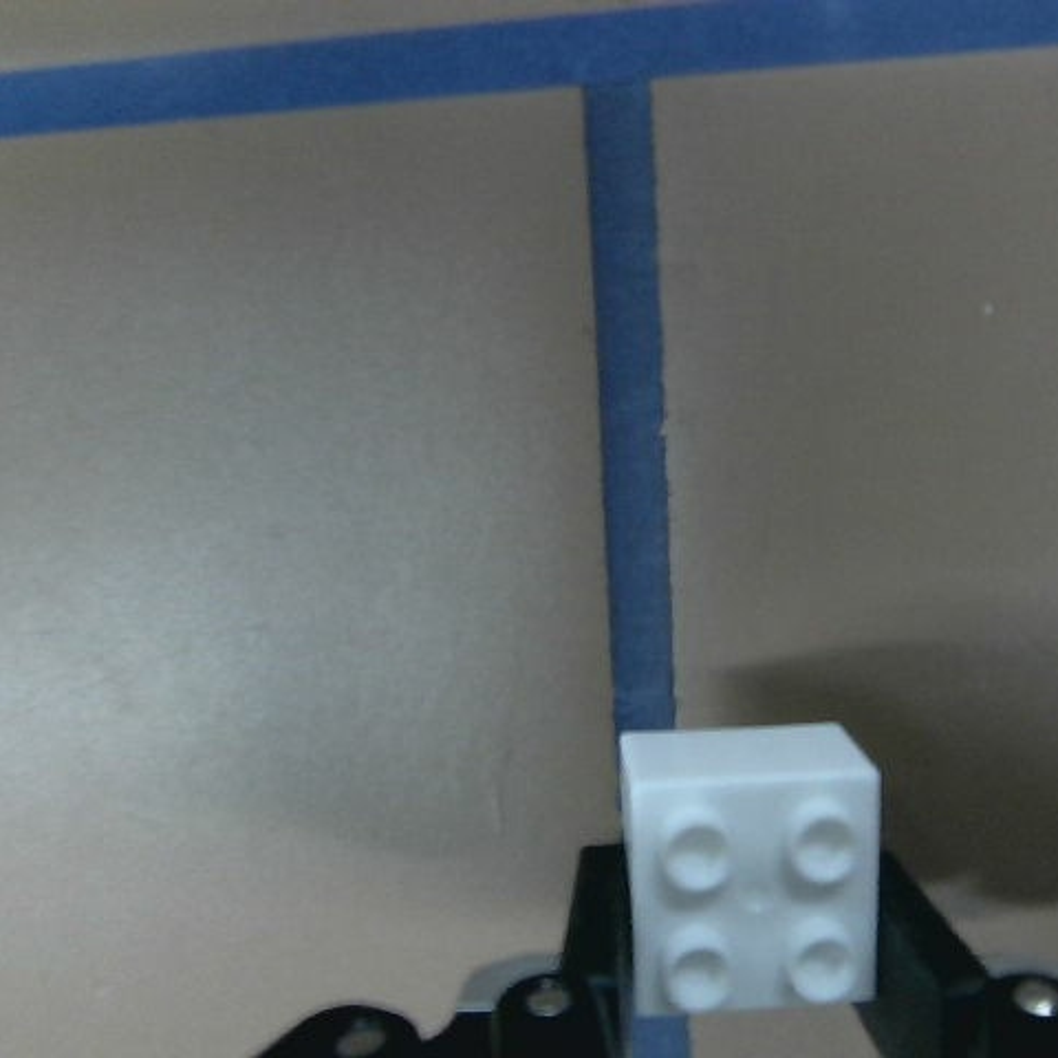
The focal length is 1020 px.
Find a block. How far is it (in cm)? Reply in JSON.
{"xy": [748, 821], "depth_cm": 13.4}
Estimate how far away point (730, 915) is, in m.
0.134
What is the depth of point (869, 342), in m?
0.154
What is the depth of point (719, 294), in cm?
15.6
